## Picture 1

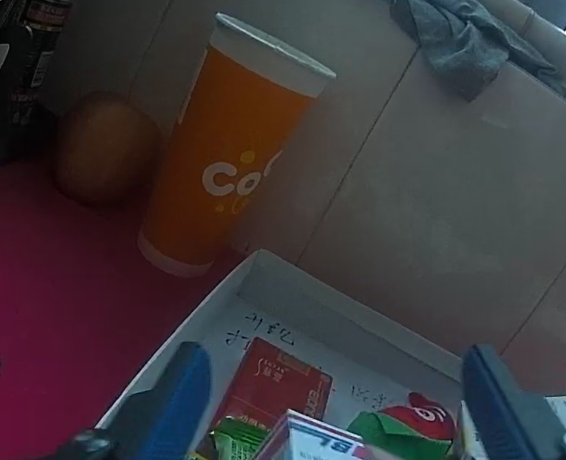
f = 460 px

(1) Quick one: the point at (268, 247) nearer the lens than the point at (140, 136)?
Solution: no
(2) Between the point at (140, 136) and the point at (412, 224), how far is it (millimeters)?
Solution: 215 mm
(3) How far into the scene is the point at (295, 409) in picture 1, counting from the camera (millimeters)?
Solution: 220 mm
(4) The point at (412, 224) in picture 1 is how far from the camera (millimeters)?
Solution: 345 mm
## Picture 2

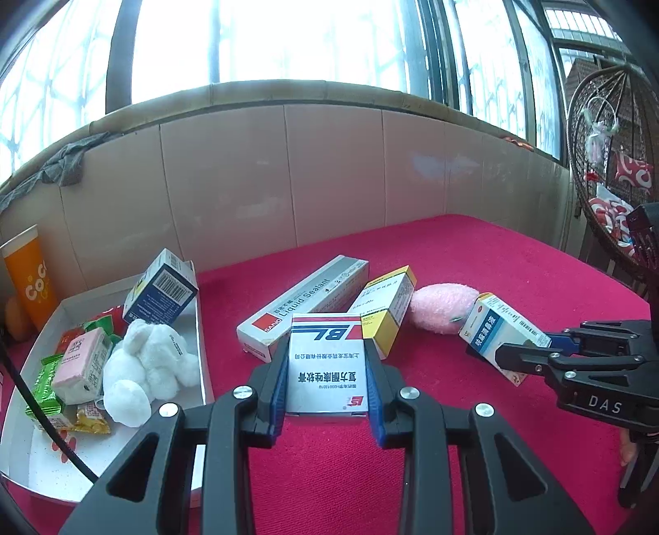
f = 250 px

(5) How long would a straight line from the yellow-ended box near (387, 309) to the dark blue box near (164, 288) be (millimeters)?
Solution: 208 mm
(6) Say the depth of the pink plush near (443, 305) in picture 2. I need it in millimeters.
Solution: 198 mm
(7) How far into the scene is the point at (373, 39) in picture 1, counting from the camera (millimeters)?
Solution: 313 mm
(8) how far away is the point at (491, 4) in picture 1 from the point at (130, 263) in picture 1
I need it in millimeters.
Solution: 330 mm
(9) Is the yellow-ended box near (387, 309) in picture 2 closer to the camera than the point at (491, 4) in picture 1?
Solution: yes
